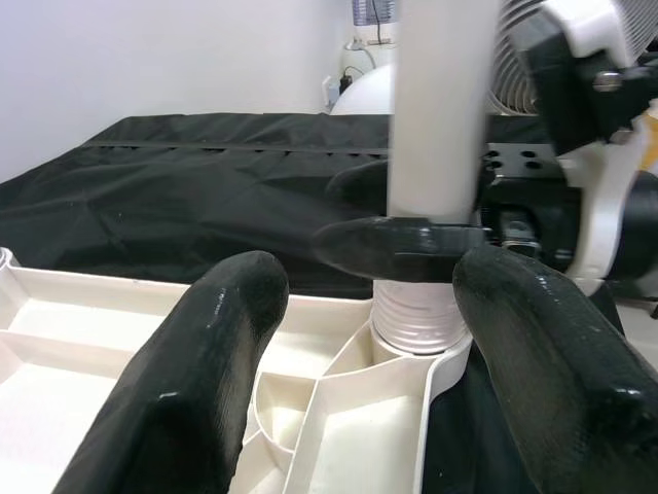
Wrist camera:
Q: How far into the scene is pixel 288,447, counting from the camera? [inches]
A: 7.6 inches.
Q: Let me know the depth of pixel 30,470. [inches]
A: 7.6 inches.
Q: What's the range from the camera to pixel 251,195? [inches]
A: 14.6 inches.
Q: What's the length of the vector from pixel 63,430 to pixel 251,195? [inches]
A: 8.7 inches.
